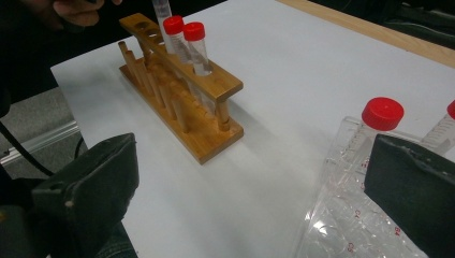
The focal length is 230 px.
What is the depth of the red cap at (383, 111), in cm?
14.6
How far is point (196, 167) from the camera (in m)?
0.273
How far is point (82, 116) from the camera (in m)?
0.340
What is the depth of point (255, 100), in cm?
34.1
